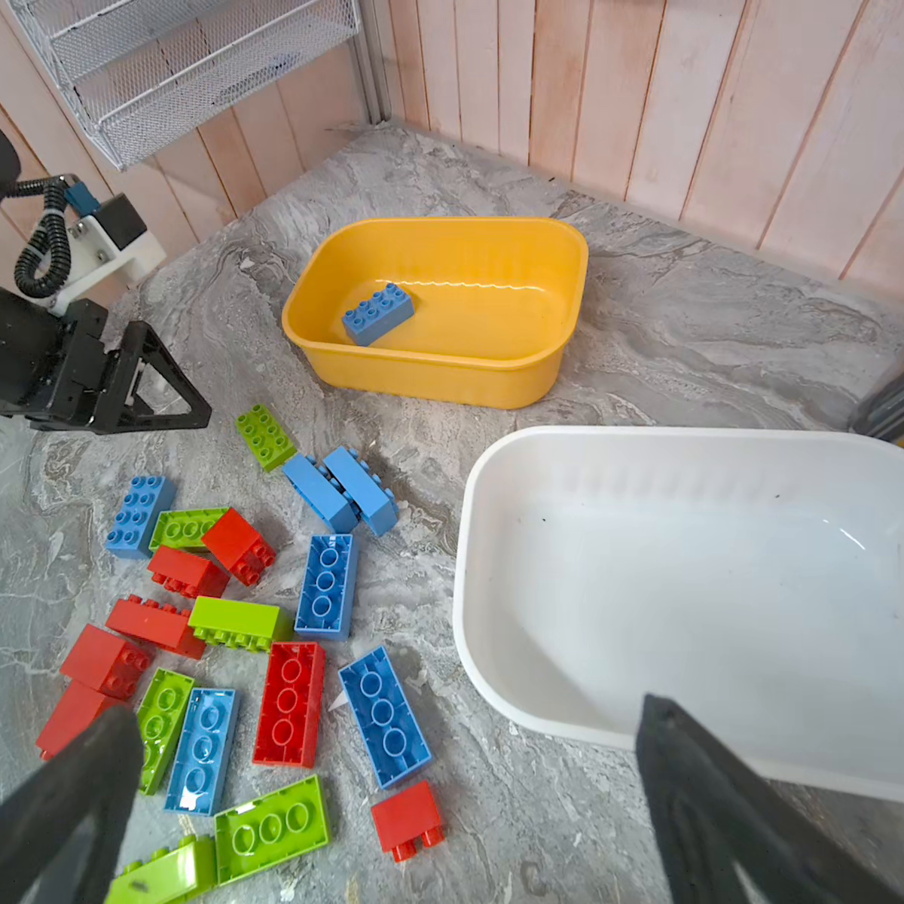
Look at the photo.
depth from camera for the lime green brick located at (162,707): 33.3 cm
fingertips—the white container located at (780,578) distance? 31.2 cm
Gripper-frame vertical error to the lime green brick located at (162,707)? down by 20.8 cm
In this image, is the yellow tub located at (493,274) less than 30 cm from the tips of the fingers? no
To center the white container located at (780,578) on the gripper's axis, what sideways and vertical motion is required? right by 23.8 cm, then down by 11.3 cm
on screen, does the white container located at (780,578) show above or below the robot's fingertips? above
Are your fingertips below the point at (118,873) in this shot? no
